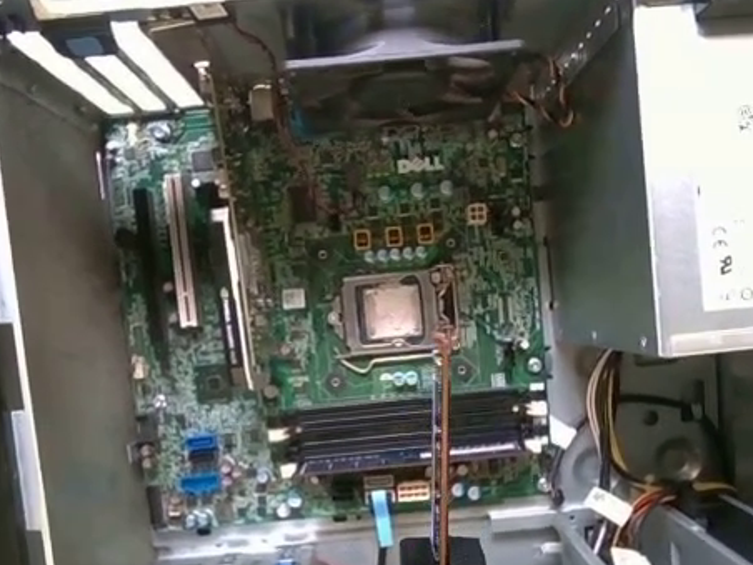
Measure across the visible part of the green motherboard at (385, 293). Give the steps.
Actual span: about 24.2 cm
Endpoints: (124, 317), (536, 280)
Apparent span = sqrt((536 - 124)^2 + (317 - 280)^2) = 414 px
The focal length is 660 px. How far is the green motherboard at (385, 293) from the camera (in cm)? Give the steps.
Distance from the camera = focal length * actual span / apparent span = 660 * 24.2 / 414 = 38.6 cm
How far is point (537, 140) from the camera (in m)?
0.387
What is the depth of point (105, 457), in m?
0.344
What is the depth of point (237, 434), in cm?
39.2
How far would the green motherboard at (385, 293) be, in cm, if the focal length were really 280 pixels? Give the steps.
Distance from the camera = focal length * actual span / apparent span = 280 * 24.2 / 414 = 16.4 cm
